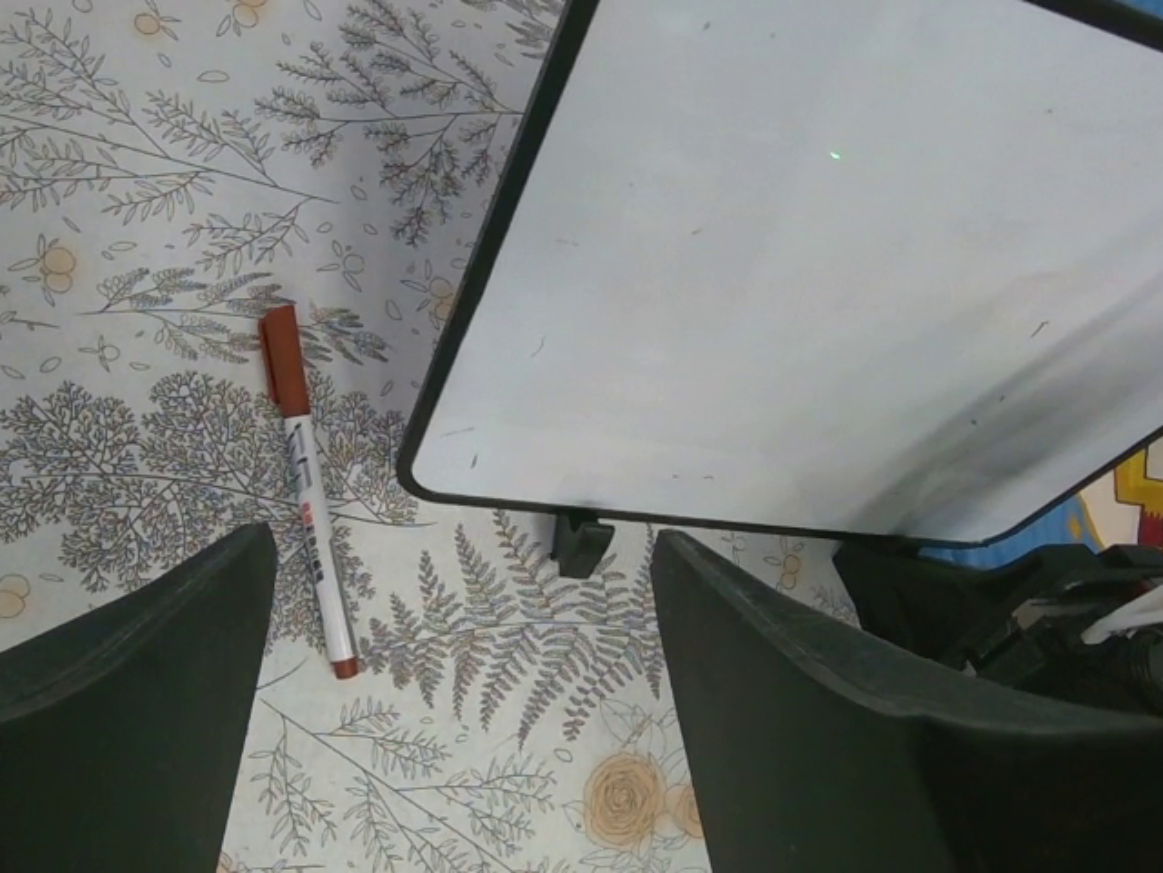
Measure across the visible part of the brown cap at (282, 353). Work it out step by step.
Real size ≈ 4.0 cm
Edge pixels: (275, 310), (292, 416)
Apparent size = √((292 - 275)² + (416 - 310)²) = 107 px
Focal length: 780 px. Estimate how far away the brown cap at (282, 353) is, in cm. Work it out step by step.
Distance from the camera = focal length · real size / apparent size = 780 · 4.0 / 107 = 29.2 cm
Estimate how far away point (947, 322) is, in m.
0.249
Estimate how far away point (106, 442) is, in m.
0.277
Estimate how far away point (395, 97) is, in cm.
32.2
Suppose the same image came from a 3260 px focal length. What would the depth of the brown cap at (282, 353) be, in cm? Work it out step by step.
Distance from the camera = focal length · real size / apparent size = 3260 · 4.0 / 107 = 121.9 cm
